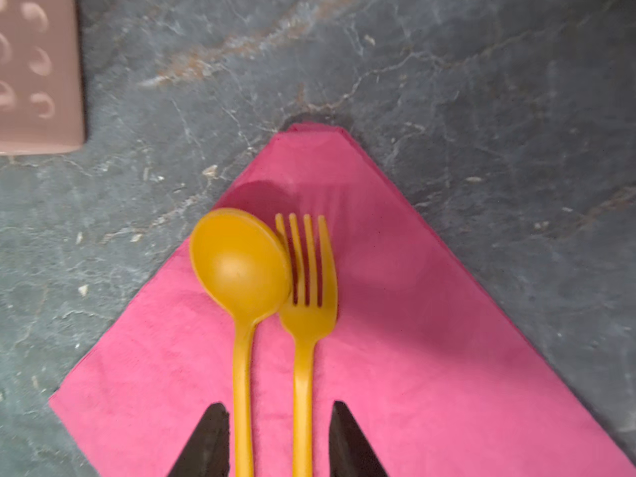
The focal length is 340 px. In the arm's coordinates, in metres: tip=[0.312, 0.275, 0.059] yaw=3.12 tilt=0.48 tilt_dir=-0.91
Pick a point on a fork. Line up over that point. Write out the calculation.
Fork: pixel (309, 291)
Spot straight below the gripper: (304, 366)
Offset right in the image ≈ 0.001 m
Offset up in the image ≈ 0.027 m
Image right, in the arm's axes = (cos(yaw), sin(yaw)) = (cos(3.12), sin(3.12)) = (-1.000, 0.022)
Image up, in the arm's axes = (-sin(yaw), cos(yaw)) = (-0.022, -1.000)
Move = offset right × image right + offset up × image up = 0.001 × (-1.000, 0.022) + 0.027 × (-0.022, -1.000) = (-0.002, -0.027) m
New position = tip + move = (0.312, 0.275) + (-0.002, -0.027) = (0.310, 0.248) m
Distance to move = √((-0.002)² + (-0.027)²) = 0.027 m
Lined up before the move (within 0.02 m)? 0.027 ≥ 0.02, so no
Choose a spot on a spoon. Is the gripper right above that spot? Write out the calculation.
Spoon: pixel (241, 264)
Spot straight below the gripper: (304, 366)
Offset right in the image ≈ -0.022 m
Offset up in the image ≈ 0.038 m
Image right, in the arm's axes = (cos(yaw), sin(yaw)) = (cos(3.12), sin(3.12)) = (-1.000, 0.022)
Image up, in the arm's axes = (-sin(yaw), cos(yaw)) = (-0.022, -1.000)
Move = offset right × image right + offset up × image up = -0.022 × (-1.000, 0.022) + 0.038 × (-0.022, -1.000) = (0.021, -0.038) m
New position = tip + move = (0.312, 0.275) + (0.021, -0.038) = (0.333, 0.237) m
Distance to move = √(0.021² + (-0.038)²) = 0.043 m
Lined up (within 0.02 m)? 0.043 ≥ 0.02, so no
